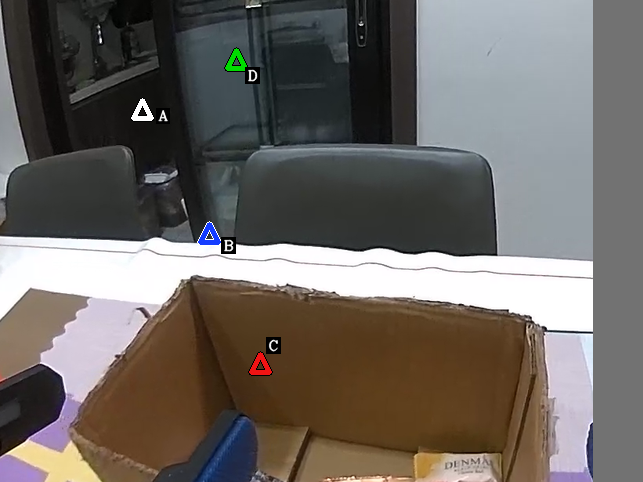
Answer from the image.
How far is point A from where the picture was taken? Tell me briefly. Somewhere near 254.1cm.
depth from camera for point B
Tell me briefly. Depth: 184.7cm.
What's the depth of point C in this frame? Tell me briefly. Looks like 34.9cm.
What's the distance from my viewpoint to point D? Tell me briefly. 149.8cm or so.
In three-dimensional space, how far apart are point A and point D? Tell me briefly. Around 124.4cm, point to point.
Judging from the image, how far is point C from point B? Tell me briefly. 153.4cm or so.
